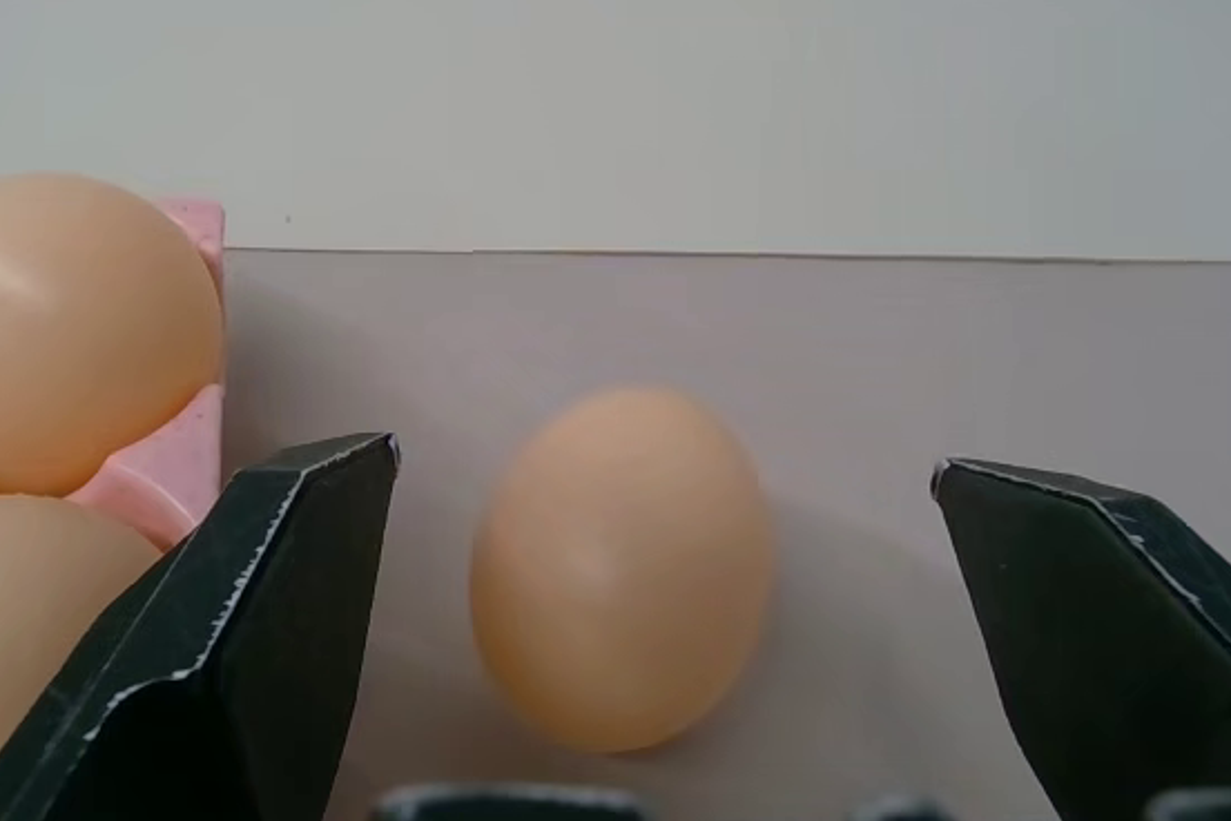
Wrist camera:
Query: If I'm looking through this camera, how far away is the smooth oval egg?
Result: The camera sees the smooth oval egg at a depth of 0.098 m.
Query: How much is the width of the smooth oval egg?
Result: Width-wise, the smooth oval egg comes in at 0.039 m.
